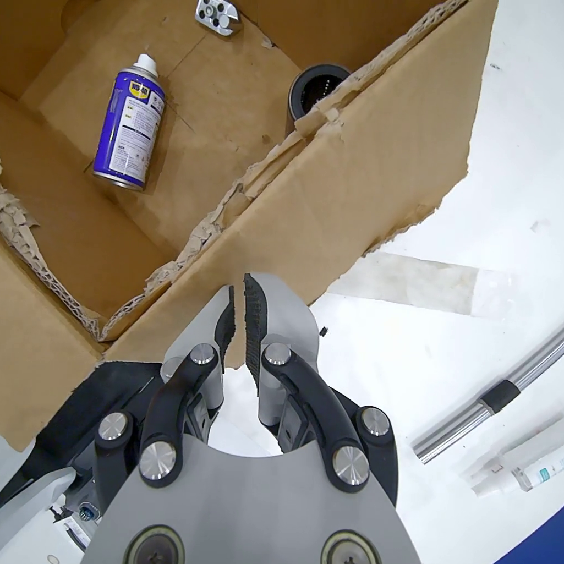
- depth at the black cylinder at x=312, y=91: 0.188 m
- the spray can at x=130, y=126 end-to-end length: 0.120 m
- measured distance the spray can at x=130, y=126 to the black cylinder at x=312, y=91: 0.155 m
